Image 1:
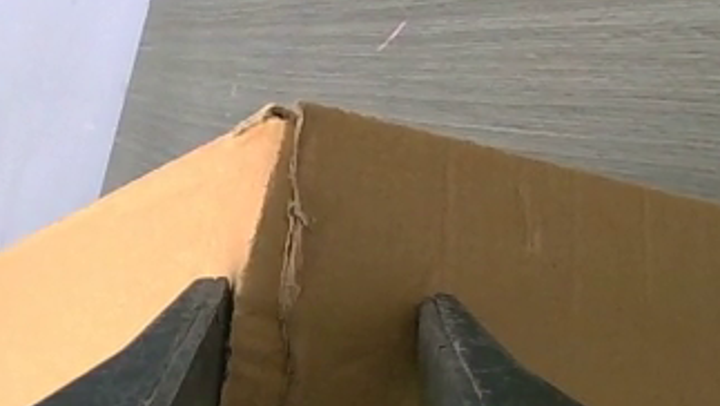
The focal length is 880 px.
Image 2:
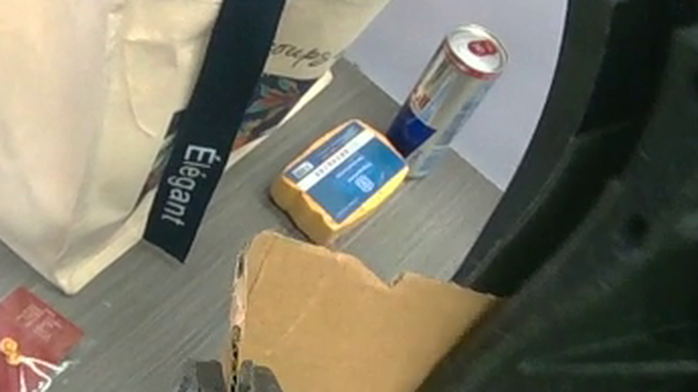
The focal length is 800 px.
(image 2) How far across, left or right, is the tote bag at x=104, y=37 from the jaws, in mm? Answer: 67 mm to the left
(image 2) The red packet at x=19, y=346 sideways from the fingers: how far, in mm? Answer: 145 mm to the left
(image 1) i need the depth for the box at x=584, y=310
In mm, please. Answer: roughly 175 mm
